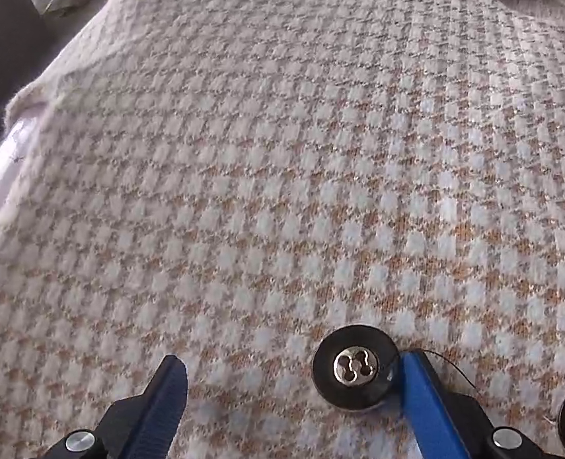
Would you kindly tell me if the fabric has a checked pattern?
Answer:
Yes, the fabric has a checked pattern.
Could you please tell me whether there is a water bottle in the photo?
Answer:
No, there isn't.
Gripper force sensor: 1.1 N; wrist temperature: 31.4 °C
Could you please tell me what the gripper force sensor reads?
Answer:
1.1 N
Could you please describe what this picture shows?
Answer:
A gripper with two fingers is positioned over brown and off-white checked fabric, with a dark round button with a metallic center next to one of its fingers.
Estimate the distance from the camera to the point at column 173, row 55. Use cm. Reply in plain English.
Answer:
Looking through the camera, the point at column 173, row 55 is about 20.1 centimetres away.
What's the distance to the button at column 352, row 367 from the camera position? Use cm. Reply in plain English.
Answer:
The button at column 352, row 367 has a depth from the camera of 11.5 centimetres.
